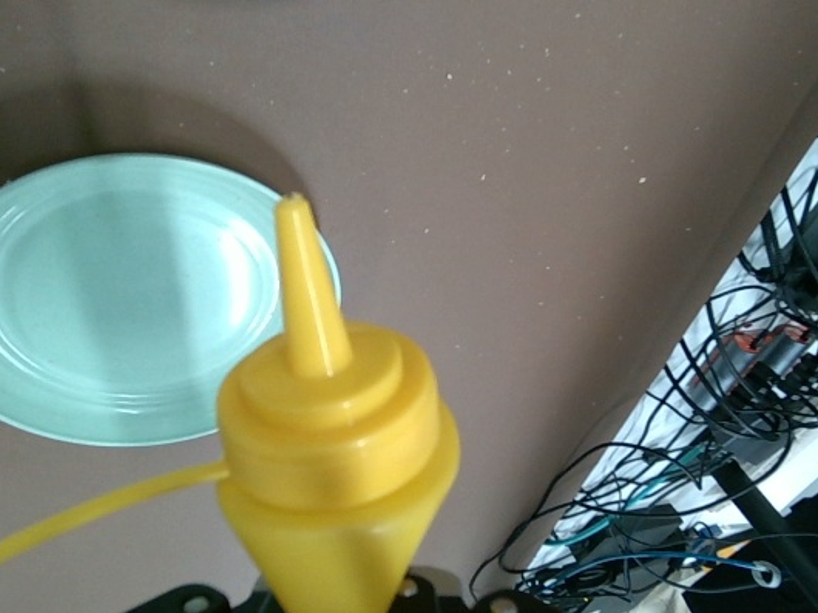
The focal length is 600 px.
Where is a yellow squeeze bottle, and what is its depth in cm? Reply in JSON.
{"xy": [340, 439], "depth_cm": 10.3}
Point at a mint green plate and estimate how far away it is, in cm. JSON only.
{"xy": [93, 298], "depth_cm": 31.3}
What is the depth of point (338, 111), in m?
0.297
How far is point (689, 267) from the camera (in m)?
0.508
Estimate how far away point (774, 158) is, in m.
0.444
